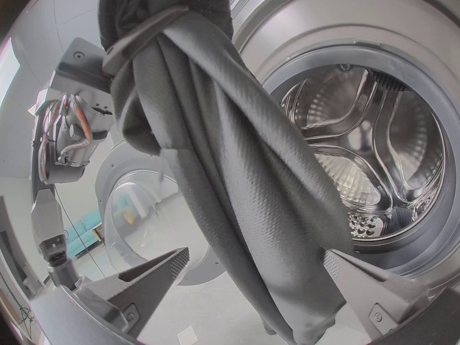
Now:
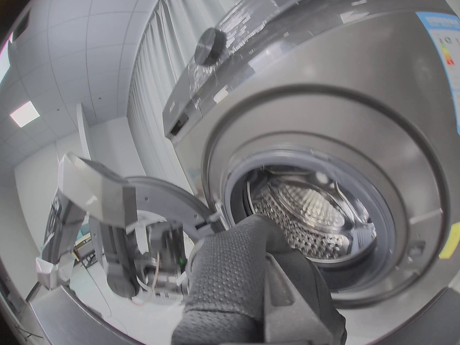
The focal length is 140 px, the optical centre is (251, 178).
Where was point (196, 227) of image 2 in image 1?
hidden
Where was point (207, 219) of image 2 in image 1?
hidden
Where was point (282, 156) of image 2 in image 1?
[314, 55]
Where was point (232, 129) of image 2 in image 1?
[247, 48]
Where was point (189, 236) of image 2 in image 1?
hidden
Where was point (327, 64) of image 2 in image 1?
out of view
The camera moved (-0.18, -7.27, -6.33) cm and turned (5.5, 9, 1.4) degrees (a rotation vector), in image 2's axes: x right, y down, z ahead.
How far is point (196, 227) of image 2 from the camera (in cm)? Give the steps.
Same point in image 1: hidden, so can't triangulate
Depth by eye ≈ 32.4 cm
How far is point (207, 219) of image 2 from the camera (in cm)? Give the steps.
Same point in image 1: hidden, so can't triangulate
Depth by eye ≈ 33.6 cm
